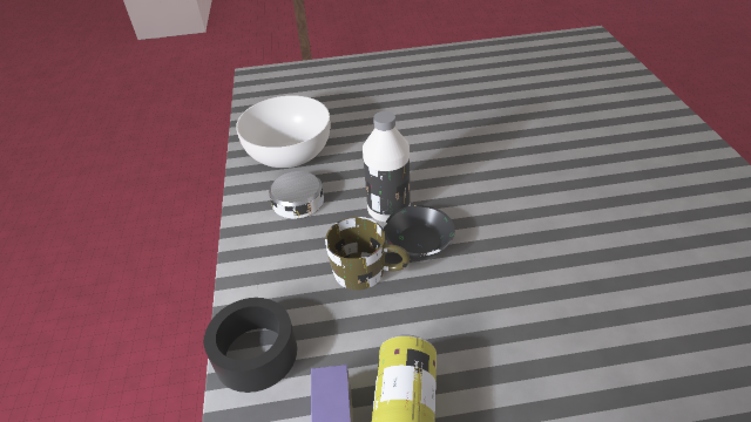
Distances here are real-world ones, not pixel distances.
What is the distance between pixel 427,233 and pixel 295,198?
Around 21.2 centimetres
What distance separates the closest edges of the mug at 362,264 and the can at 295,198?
Around 10.0 centimetres
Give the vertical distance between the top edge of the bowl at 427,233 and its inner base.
Around 2.2 centimetres
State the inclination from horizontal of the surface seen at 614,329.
Around 0 deg
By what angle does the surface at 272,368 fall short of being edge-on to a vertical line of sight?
Around 0 deg
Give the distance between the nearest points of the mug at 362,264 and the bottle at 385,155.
Around 6.4 centimetres
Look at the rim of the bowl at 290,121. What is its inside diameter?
Around 15.5 centimetres
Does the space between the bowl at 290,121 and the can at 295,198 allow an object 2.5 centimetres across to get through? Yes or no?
No
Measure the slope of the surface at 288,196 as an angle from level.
Around 1 deg
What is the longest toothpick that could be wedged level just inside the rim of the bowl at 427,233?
Around 9.5 centimetres
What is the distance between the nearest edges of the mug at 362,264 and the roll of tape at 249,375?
Around 9.1 centimetres
